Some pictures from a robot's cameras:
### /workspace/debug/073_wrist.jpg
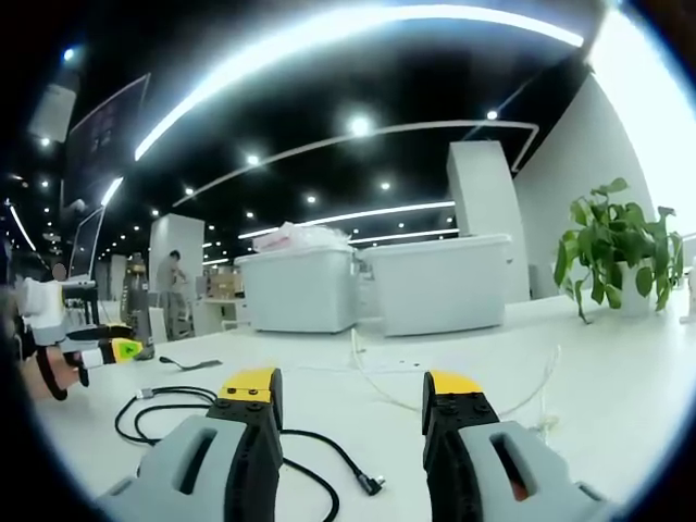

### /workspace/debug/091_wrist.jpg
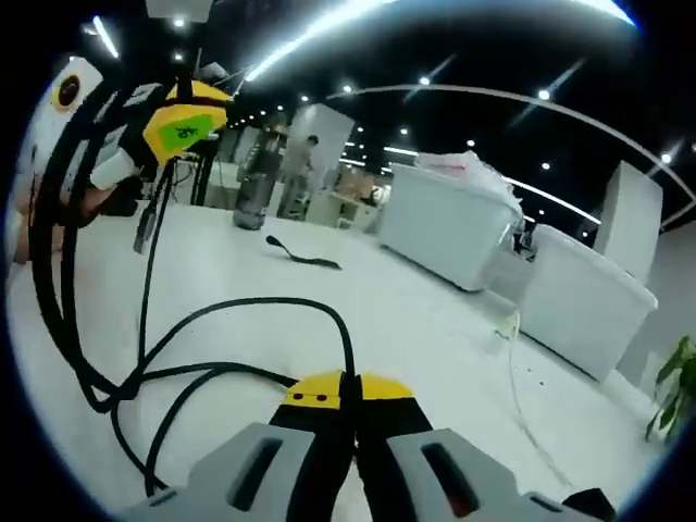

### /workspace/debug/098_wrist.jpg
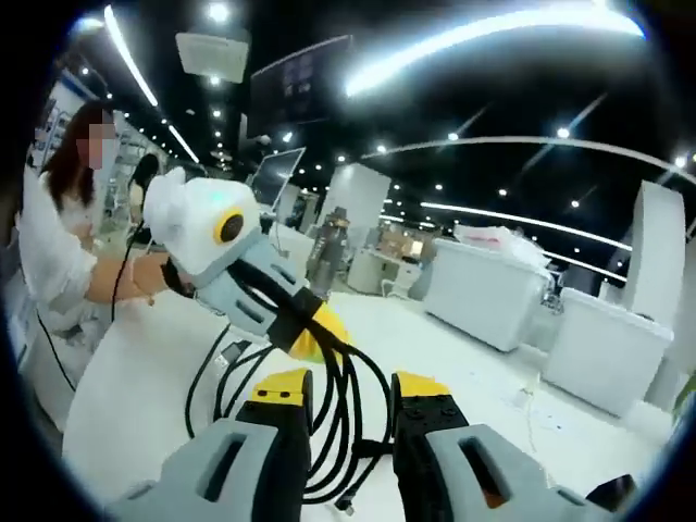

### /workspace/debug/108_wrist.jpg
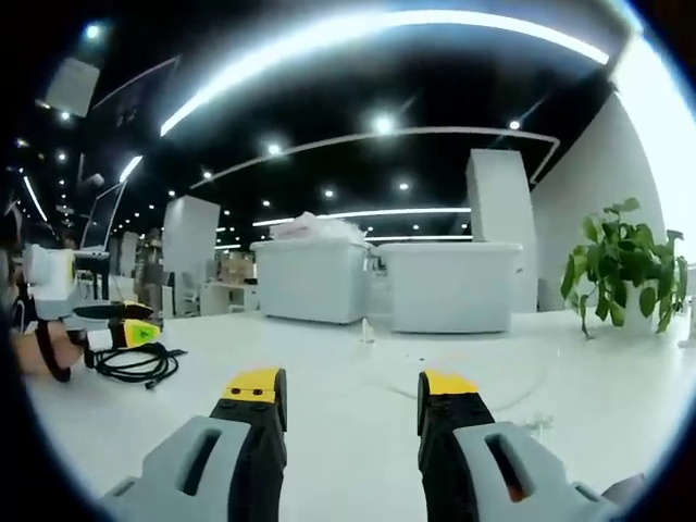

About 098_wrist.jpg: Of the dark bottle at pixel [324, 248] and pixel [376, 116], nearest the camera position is the dark bottle at pixel [324, 248].
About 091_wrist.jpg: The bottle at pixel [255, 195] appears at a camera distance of 16 inches.
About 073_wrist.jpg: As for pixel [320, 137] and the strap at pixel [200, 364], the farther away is pixel [320, 137].
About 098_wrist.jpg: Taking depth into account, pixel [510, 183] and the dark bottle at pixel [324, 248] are 168 inches apart.
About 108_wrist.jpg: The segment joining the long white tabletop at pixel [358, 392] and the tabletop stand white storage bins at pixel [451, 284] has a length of 16 inches.
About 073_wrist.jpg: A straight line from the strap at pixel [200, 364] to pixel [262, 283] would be 16 inches long.
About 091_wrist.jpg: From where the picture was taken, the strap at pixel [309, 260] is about 15 inches away.
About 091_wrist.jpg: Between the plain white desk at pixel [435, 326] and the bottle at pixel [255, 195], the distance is 16 inches.
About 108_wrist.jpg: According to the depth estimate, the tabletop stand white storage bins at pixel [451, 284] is 22 inches from the camera.
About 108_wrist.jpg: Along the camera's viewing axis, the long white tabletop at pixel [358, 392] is 10 inches out.
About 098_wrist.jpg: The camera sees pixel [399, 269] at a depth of 128 inches.
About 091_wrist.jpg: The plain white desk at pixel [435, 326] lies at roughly 13 inches from the camera.
